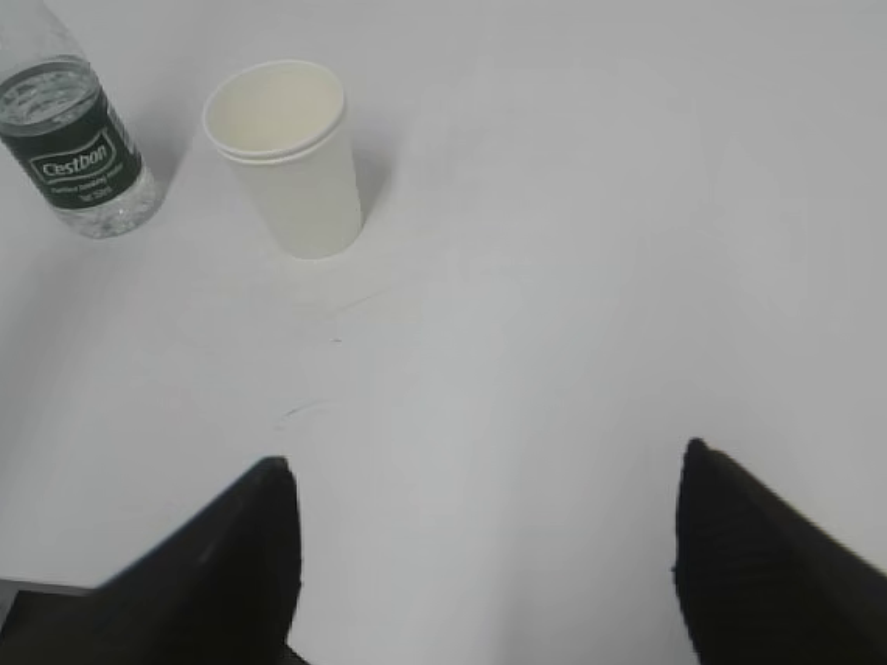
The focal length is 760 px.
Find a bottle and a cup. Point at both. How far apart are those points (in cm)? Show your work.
Bottle: pixel (58, 123), depth ≈ 39.5 cm
Cup: pixel (275, 117), depth ≈ 40.8 cm
Offset in the image plane ≈ 10.8 cm
Depth offset = 40.8 - 39.5 = 1.3 cm
Total distance = sqrt(offset in the image plane^2 + depth offset^2) = sqrt(10.8^2 + 1.3^2) = 10.9 cm
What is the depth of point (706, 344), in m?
0.40
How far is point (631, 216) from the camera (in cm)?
45.0
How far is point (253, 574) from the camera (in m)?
0.10
